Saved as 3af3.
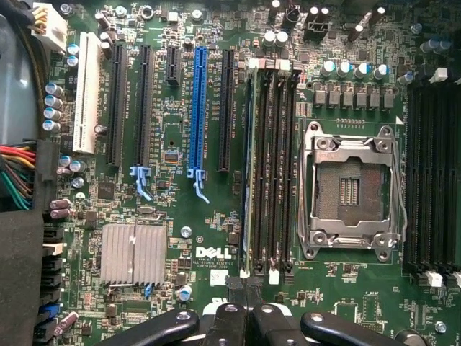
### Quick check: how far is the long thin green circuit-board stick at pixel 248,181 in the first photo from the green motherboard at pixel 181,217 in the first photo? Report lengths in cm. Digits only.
5.9

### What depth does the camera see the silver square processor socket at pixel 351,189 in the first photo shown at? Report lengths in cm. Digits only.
21.4

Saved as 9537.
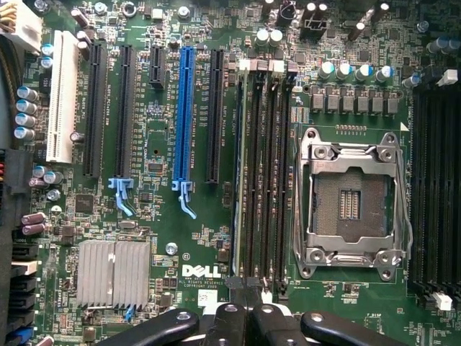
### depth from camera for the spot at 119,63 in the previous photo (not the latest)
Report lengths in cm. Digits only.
20.6

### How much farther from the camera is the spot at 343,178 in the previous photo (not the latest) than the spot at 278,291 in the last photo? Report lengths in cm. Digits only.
3.1

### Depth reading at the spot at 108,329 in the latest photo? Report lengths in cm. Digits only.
19.2

